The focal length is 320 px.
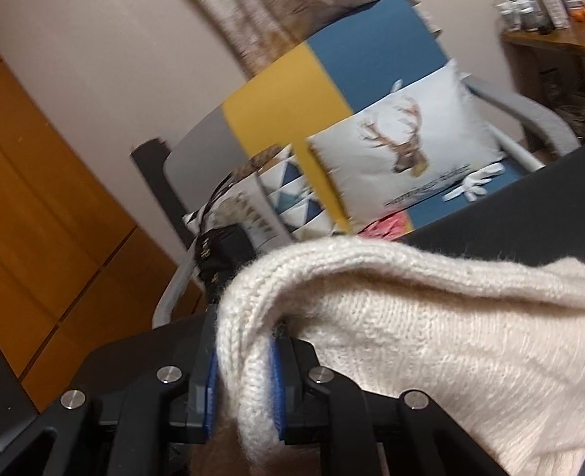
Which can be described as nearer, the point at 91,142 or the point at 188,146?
the point at 188,146

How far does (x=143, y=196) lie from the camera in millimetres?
1547

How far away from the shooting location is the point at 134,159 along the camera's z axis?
4.183ft

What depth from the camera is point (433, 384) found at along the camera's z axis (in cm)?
9.5

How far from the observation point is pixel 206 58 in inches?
43.64

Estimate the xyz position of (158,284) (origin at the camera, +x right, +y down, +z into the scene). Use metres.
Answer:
(-0.732, 0.264, 1.609)

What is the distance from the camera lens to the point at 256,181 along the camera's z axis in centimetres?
96.7

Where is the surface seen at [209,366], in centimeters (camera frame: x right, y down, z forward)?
(-2.1, 3.4, 7.5)

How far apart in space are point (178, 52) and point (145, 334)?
1107 mm

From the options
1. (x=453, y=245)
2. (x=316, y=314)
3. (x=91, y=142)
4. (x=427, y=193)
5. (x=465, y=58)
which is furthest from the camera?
(x=91, y=142)

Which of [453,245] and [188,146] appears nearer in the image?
[453,245]

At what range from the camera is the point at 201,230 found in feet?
3.593

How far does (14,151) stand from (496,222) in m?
1.821

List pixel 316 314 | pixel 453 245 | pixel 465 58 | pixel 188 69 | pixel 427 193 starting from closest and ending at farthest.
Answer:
pixel 316 314, pixel 453 245, pixel 427 193, pixel 465 58, pixel 188 69

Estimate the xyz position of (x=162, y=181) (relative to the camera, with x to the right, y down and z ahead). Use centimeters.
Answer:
(-56.1, -24.5, 127.5)

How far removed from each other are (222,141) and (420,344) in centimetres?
108.7

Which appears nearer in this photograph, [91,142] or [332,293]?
[332,293]

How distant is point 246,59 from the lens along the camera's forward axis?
104.2 cm

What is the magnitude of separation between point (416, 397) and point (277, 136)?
3.301 feet

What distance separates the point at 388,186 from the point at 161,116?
3.451 ft

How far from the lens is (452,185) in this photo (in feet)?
2.608

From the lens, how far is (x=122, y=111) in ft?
4.161

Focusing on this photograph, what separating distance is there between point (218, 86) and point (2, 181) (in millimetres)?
1103
